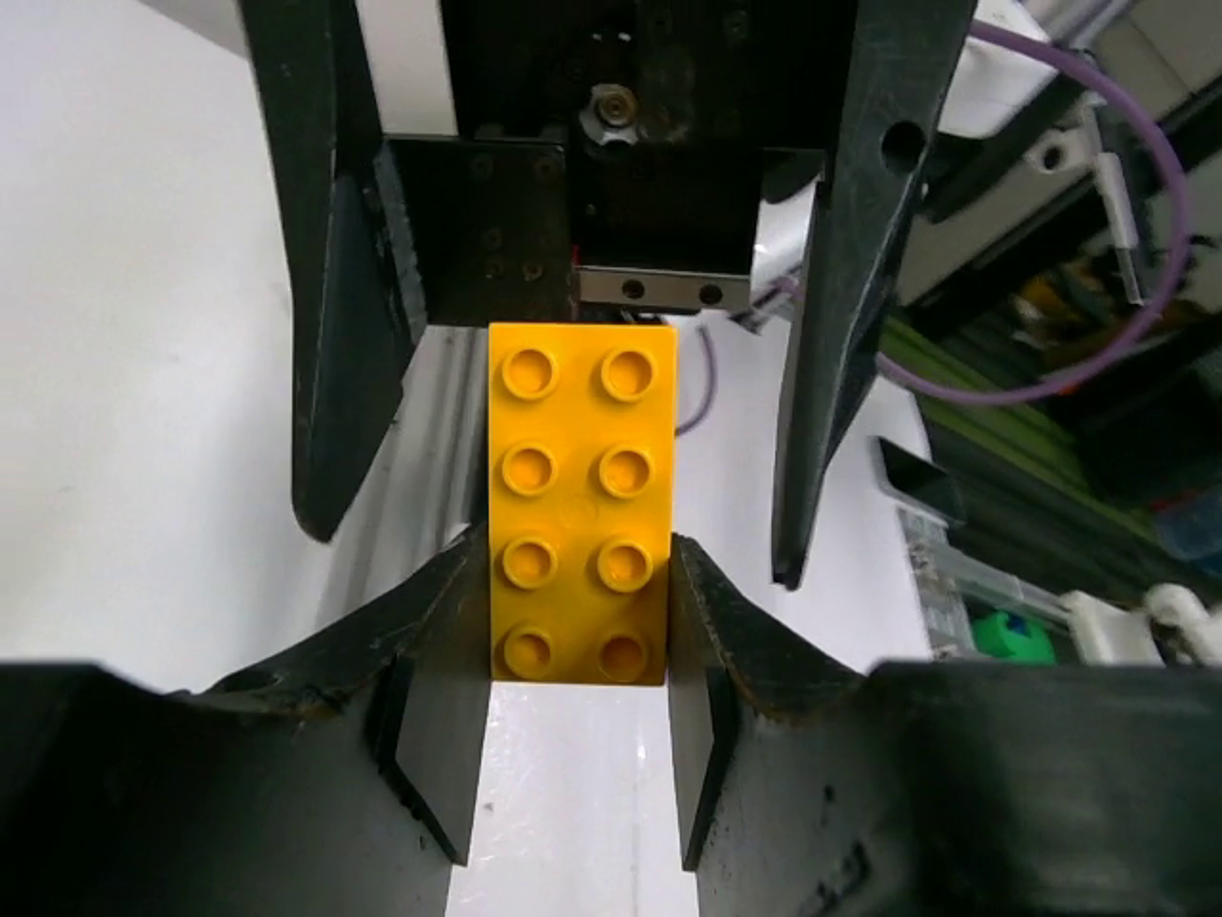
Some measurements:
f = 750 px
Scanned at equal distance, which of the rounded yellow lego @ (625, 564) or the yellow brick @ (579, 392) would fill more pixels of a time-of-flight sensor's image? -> The yellow brick
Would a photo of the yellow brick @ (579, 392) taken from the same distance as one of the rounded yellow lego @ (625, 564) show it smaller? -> No
